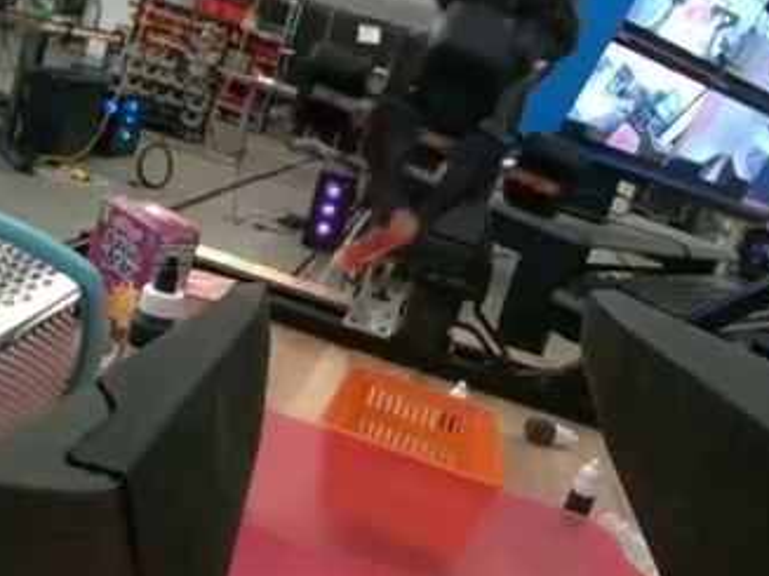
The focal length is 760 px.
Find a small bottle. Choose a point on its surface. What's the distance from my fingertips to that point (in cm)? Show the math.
Where the fingertips would meet: pixel (429, 319), depth ≈ 11.0 cm
Small bottle: pixel (161, 299), depth ≈ 49.8 cm
Ahead = object depth − fingertip depth = 49.8 − 11.0 = 38.8 cm
Right of the fingertips ≈ -14.0 cm
Down from the fingertips ≈ 5.5 cm
Straight-line distance = √(ahead² + right² + down²) = √(38.8² + (-14.0)² + 5.5²) = 41.6 cm
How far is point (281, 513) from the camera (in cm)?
36.5
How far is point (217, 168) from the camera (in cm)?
394.1
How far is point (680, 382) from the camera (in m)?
0.080
